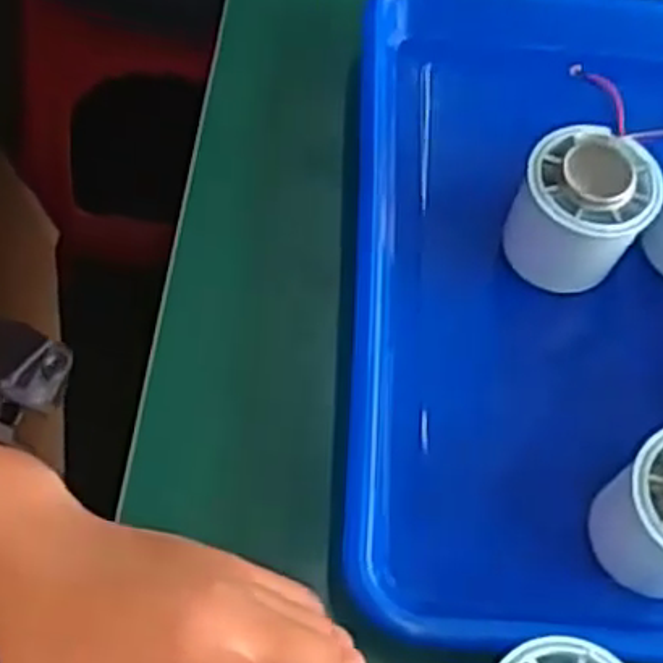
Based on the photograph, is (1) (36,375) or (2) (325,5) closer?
(1) (36,375)

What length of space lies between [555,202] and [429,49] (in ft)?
0.50

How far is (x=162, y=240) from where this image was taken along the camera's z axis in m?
1.13

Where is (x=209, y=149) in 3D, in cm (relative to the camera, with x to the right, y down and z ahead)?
(-10.3, -15.2, 82.3)

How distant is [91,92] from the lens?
3.443 feet

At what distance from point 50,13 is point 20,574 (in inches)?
32.50

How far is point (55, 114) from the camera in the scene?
1097mm

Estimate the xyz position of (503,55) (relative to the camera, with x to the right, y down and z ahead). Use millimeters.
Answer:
(88, -143, 529)

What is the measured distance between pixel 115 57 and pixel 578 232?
709mm

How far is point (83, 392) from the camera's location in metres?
0.82

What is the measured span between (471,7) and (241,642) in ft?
1.15

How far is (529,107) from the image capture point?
1.791 feet

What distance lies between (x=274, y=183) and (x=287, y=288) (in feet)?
0.36

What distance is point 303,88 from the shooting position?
71.5cm

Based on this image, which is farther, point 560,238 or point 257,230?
point 257,230

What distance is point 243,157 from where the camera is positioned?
804mm

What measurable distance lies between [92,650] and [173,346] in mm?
644

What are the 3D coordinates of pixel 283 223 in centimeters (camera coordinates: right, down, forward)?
(-4.1, -9.0, 83.1)

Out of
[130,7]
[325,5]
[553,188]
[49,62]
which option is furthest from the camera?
[49,62]

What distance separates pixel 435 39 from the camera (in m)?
0.53

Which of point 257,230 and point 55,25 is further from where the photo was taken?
point 55,25

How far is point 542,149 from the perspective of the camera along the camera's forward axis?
0.42 m

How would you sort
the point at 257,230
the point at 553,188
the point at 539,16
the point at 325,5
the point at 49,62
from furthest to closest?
the point at 49,62, the point at 257,230, the point at 325,5, the point at 539,16, the point at 553,188
